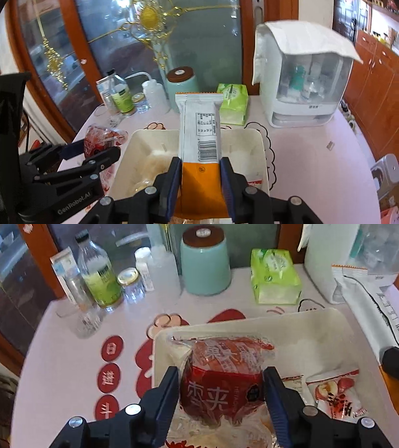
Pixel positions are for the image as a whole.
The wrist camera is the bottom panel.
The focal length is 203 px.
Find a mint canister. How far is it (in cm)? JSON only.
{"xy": [206, 265], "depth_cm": 39.6}
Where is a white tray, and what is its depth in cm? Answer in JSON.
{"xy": [335, 328], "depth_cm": 31.9}
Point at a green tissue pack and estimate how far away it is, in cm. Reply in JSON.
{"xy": [274, 277], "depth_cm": 39.6}
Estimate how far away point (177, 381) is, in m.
0.108
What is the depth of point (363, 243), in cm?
34.1
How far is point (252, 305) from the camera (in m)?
0.438
